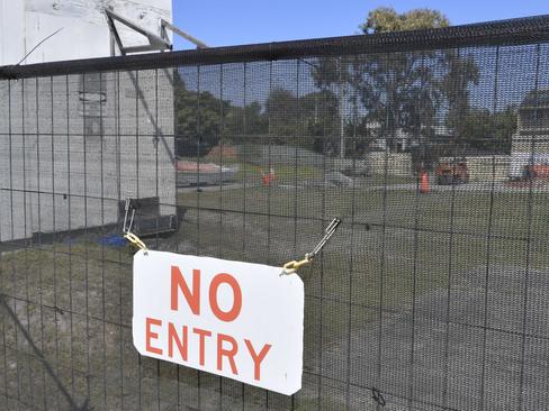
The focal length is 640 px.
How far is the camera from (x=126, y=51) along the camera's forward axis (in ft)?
26.1

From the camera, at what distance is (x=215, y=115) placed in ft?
8.55

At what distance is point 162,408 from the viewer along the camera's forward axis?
2.82 meters

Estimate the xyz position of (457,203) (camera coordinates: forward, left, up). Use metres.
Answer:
(2.01, -0.57, 0.01)

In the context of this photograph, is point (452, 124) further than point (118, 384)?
No

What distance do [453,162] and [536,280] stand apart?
1.41 ft

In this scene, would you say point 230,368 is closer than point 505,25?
No

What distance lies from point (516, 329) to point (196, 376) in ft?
4.47

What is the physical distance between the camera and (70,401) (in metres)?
3.29

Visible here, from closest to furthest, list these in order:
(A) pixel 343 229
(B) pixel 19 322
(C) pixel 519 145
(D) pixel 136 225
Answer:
(C) pixel 519 145
(A) pixel 343 229
(D) pixel 136 225
(B) pixel 19 322

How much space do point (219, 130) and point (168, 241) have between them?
57 cm

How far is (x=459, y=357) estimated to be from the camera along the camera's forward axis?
2023mm

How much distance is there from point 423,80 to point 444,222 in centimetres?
47

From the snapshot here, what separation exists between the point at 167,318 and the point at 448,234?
1260 millimetres

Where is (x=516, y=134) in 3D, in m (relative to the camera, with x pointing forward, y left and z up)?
(1.91, -0.72, 0.21)

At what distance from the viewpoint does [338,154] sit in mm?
2248

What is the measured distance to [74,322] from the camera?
3.29 metres

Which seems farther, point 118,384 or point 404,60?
point 118,384

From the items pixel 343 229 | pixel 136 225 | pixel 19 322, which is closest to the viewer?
pixel 343 229

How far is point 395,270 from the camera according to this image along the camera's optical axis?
2143mm

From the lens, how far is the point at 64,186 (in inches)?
128

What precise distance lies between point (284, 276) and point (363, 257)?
313mm

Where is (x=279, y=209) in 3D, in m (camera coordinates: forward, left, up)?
(2.42, -0.02, -0.01)
